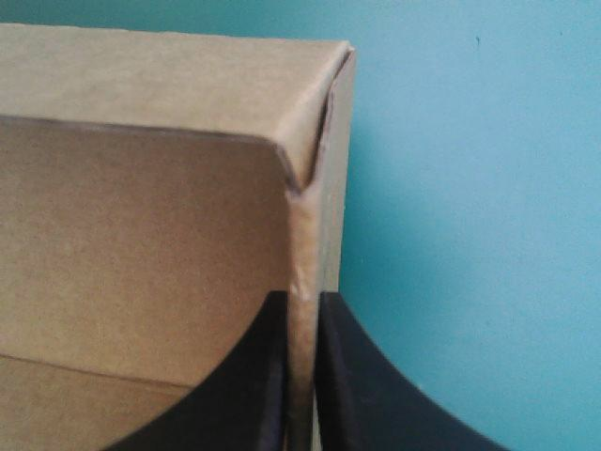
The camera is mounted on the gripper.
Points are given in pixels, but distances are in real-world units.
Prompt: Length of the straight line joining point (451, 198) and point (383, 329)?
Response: It's about 7.2 cm.

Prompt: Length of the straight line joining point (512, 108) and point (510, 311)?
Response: It's about 9.5 cm.

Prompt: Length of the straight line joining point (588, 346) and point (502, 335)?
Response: It's about 3.7 cm.

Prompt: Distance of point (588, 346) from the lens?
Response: The camera is 21.5 cm from point (588, 346).

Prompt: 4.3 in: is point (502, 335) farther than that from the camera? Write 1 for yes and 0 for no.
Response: 1

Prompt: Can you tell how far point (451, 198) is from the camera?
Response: 22.4 cm from the camera.

